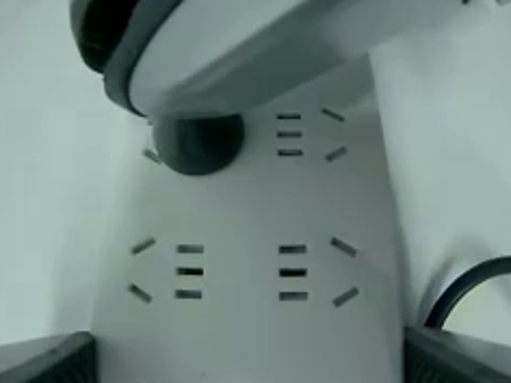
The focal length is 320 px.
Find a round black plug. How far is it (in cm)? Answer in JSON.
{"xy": [200, 143], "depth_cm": 10.6}
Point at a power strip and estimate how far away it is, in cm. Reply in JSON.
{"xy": [239, 275], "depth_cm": 9.6}
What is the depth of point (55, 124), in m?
0.140
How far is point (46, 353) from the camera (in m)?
0.070
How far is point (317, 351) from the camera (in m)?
0.088
